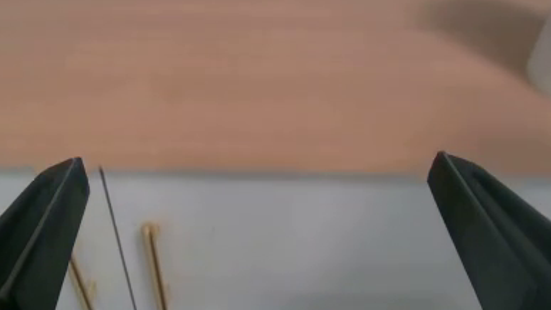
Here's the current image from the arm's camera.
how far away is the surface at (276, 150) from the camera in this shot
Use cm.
36.0 centimetres

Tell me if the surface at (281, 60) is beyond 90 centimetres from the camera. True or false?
false

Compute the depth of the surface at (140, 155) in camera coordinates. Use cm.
34.5 centimetres

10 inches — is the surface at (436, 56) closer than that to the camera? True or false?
false

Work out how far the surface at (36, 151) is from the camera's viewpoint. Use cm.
34.2 centimetres

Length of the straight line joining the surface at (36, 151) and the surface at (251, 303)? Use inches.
10.4 inches

